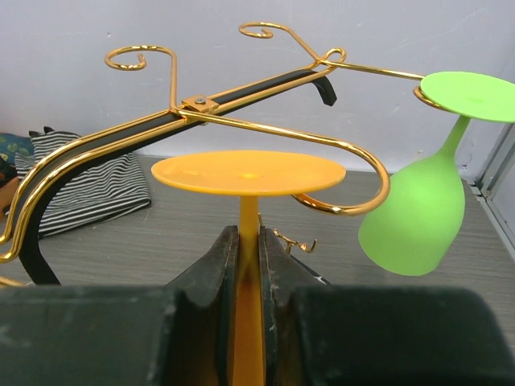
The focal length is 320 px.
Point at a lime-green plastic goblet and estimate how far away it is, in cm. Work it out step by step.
Pixel: (406, 236)
Edge pixels: (396, 273), (479, 74)
Size in the image = sqrt((479 - 396)**2 + (273 - 74)**2) = 216 px
Real size ~ 18.2 cm
Distance from the camera = focal length * real size / size in the image = 320 * 18.2 / 216 = 27.0 cm
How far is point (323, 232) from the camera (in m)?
0.493
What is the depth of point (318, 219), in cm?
51.6
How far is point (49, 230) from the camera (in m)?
0.488
